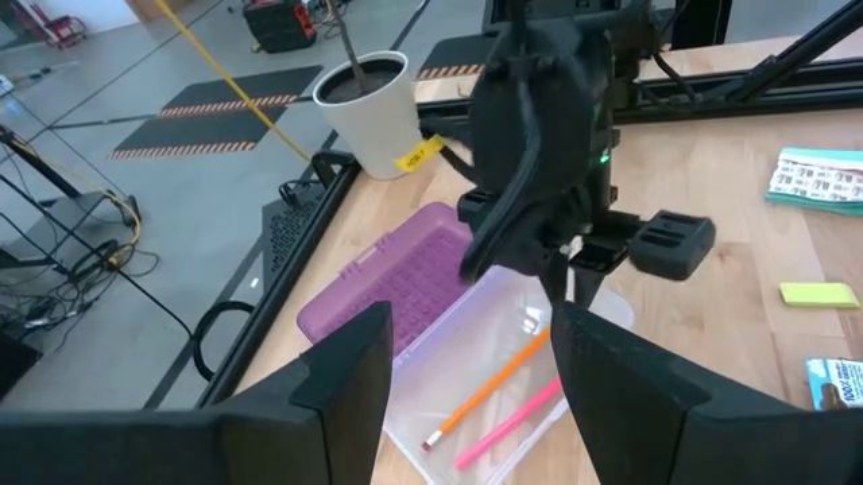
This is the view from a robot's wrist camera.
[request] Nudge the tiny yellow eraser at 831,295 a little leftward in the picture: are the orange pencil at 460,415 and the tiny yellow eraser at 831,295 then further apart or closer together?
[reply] Closer together.
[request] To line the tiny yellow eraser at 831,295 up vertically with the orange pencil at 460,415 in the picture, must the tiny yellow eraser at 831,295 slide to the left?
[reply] Yes.
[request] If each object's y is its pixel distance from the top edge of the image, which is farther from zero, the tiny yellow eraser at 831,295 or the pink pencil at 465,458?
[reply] The pink pencil.
